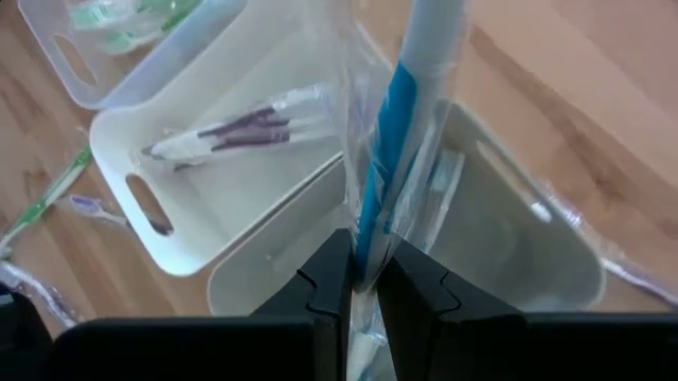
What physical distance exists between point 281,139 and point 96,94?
153 millimetres

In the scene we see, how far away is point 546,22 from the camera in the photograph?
24.6cm

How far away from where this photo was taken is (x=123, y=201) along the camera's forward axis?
240 millimetres

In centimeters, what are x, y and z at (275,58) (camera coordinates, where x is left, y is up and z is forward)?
(5.1, 10.6, 28.4)

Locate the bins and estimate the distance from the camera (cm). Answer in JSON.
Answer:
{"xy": [265, 228], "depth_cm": 21.2}

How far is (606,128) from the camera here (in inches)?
9.22

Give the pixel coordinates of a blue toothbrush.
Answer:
(386, 148)

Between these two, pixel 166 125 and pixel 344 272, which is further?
pixel 166 125

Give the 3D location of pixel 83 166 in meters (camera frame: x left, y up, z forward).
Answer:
(0.257, 0.021, 0.346)

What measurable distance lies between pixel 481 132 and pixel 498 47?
11.0cm

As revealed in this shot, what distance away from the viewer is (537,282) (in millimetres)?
215

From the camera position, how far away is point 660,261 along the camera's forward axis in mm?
224

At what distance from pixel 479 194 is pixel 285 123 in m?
0.145

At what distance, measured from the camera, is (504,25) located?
0.830 feet

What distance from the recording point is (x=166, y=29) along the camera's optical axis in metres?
0.295

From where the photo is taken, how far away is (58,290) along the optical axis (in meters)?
0.351

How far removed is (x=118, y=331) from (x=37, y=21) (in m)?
0.353

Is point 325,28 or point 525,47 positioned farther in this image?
point 325,28

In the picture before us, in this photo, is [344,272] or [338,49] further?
[338,49]
